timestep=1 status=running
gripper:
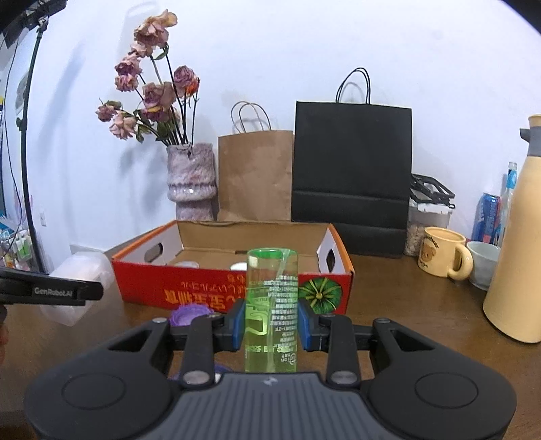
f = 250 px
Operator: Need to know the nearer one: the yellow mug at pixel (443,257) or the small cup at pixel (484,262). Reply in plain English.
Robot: The nearer to the camera, of the yellow mug at pixel (443,257) and the small cup at pixel (484,262), is the small cup.
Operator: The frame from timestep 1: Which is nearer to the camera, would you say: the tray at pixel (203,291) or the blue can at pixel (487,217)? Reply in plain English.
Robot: Of the tray at pixel (203,291) and the blue can at pixel (487,217), the one in front from the camera's view is the tray.
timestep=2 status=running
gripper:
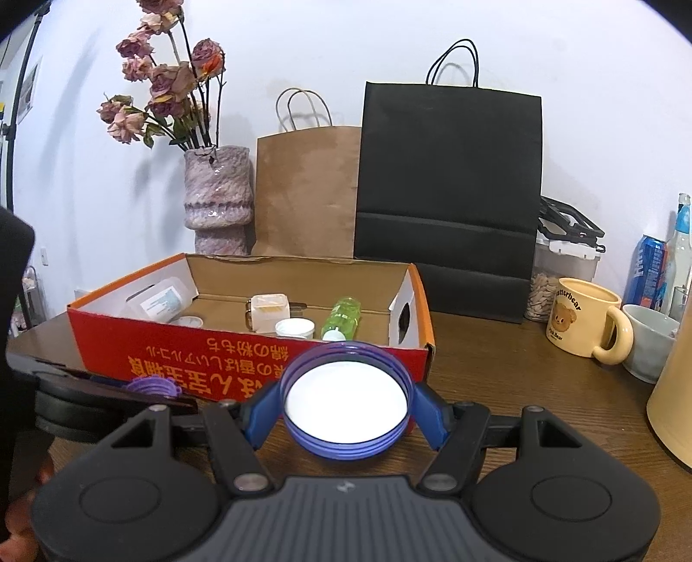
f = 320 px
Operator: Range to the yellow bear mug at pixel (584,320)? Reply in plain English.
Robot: The scene depth at the yellow bear mug at pixel (584,320) is 309 millimeters.
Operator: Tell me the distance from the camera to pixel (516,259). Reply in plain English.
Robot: The picture puts pixel (516,259) at a depth of 390 millimeters.
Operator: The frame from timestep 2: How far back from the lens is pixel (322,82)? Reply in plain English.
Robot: From where the picture was taken, pixel (322,82) is about 481 millimeters away.
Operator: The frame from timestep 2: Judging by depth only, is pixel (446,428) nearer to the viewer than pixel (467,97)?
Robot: Yep.
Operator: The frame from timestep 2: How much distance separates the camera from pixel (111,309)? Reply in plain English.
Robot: The distance between the lens and pixel (111,309) is 285 millimeters.
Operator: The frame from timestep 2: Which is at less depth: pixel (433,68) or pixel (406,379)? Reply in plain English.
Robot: Checking pixel (433,68) against pixel (406,379), the one with less depth is pixel (406,379).
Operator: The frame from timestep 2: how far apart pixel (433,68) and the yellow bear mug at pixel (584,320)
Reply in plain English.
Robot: The Euclidean distance from pixel (433,68) to the yellow bear mug at pixel (584,320) measures 460 millimeters.
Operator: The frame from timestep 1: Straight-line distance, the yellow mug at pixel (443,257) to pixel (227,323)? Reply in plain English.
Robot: A string stretched from the yellow mug at pixel (443,257) to pixel (227,323) would measure 459 millimeters.
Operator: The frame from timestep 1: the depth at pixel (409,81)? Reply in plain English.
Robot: From the lens, pixel (409,81) is about 466 millimeters away.
